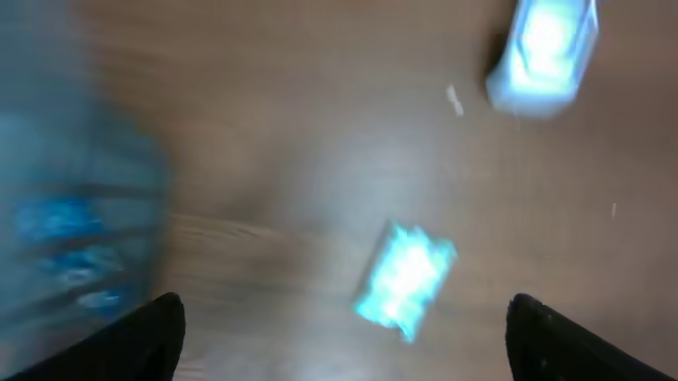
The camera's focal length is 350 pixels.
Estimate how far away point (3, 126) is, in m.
0.39
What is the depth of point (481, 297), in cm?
45.5
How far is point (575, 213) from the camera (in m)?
0.47
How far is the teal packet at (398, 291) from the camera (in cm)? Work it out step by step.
Actual span ≈ 12.3 cm
Edge pixels: (382, 325), (427, 234)
Apparent span = √((427 − 382)² + (325 − 234)²) = 102 px
Distance from the camera = focal length × actual span ÷ apparent span = 350 × 12.3 ÷ 102 = 42.2 cm
